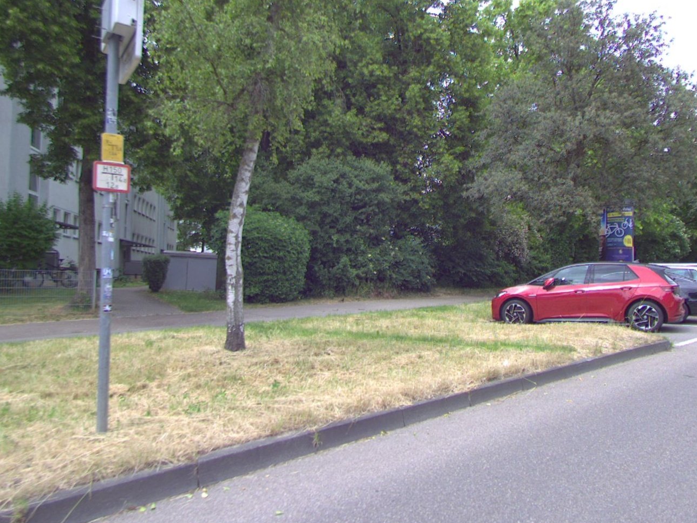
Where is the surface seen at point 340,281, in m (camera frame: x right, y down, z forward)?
(-0.30, 0.69, 19.91)

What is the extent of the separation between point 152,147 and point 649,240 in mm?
35754

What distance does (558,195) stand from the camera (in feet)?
66.2

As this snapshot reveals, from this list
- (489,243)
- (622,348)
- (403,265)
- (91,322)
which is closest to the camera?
(622,348)

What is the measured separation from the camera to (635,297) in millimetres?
11902

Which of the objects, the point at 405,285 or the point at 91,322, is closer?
the point at 91,322

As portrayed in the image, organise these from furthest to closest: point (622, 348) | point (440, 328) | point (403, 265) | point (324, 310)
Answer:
point (403, 265)
point (324, 310)
point (440, 328)
point (622, 348)

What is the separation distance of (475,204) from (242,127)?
16148mm

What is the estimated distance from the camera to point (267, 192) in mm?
18953

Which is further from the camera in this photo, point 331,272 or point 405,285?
point 405,285

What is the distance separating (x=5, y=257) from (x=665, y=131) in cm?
2376

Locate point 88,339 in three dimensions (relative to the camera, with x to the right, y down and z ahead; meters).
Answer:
(-4.46, 1.28, 9.17)

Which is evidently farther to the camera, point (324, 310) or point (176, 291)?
point (176, 291)

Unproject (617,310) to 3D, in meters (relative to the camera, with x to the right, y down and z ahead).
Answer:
(5.98, 1.04, 12.10)

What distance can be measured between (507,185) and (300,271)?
732 centimetres

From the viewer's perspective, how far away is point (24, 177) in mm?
19928

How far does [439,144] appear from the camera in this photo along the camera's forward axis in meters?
21.8

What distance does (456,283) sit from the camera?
24.6 m

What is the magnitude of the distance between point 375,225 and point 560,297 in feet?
29.6

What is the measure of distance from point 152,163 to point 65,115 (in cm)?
232

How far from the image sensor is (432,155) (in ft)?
72.3

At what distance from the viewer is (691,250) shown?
3954 cm

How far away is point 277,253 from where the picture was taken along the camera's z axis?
665 inches
